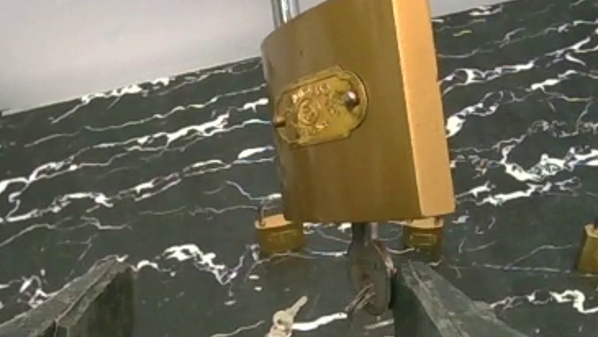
What depth would a depth sensor at the camera report for pixel <480, 102>?
About 67.9 cm.
Depth ordering question: pixel <92, 97> in front of pixel <457, 161> relative to the camera? Reply YES or NO.
NO
Please verify whether the lens is less than 23 cm from pixel <218, 296>. Reply YES or NO.
NO
Quick check: how far is pixel <218, 296> from pixel <457, 161>?
It comes to 24.1 cm.
Could you estimate how far pixel <100, 69> is from the camera?
The depth is 76.6 cm.
what is distance of pixel <357, 179> to the camera
Around 13.9 cm.
